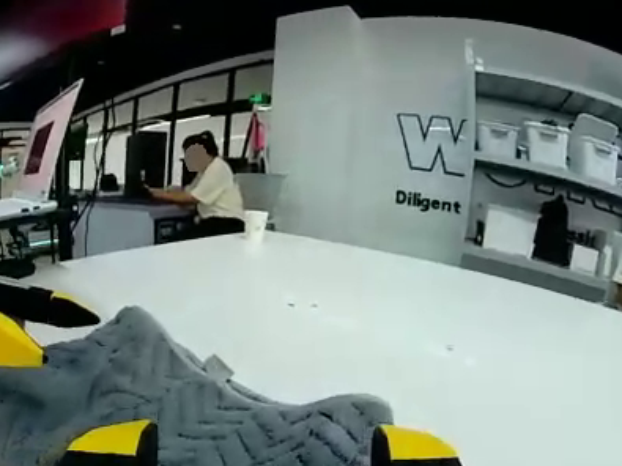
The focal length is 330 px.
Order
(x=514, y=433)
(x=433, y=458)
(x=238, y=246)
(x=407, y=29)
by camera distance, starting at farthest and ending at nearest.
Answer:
(x=407, y=29)
(x=238, y=246)
(x=514, y=433)
(x=433, y=458)

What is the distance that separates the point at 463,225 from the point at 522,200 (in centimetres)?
81.1

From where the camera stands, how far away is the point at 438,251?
8.258 ft

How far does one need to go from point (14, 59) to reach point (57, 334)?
62.3 centimetres

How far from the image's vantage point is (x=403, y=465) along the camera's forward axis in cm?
7.4

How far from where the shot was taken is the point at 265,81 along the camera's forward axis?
11.798 ft

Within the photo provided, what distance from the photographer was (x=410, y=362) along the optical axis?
0.333m

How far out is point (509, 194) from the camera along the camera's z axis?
2203 mm

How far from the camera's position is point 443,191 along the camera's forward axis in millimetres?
2460

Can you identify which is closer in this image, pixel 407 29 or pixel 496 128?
pixel 496 128

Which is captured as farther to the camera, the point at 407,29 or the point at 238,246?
the point at 407,29

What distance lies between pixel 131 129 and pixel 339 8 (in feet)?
12.511

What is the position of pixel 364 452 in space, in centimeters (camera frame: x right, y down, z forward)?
(2.7, 9.2, 12.0)

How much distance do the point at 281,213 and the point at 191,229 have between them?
0.918 metres

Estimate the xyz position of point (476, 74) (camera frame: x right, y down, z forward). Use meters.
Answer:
(1.064, -1.007, 1.736)

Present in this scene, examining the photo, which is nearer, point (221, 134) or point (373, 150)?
point (373, 150)

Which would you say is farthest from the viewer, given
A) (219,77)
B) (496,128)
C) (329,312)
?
(219,77)

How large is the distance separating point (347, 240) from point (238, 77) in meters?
2.514

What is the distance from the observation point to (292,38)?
2.628 meters

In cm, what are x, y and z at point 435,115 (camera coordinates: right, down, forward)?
(100.6, -94.1, 240.8)

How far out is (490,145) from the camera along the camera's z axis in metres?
1.848

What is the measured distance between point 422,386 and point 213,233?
2.016 metres

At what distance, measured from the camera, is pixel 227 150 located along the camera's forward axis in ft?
12.679
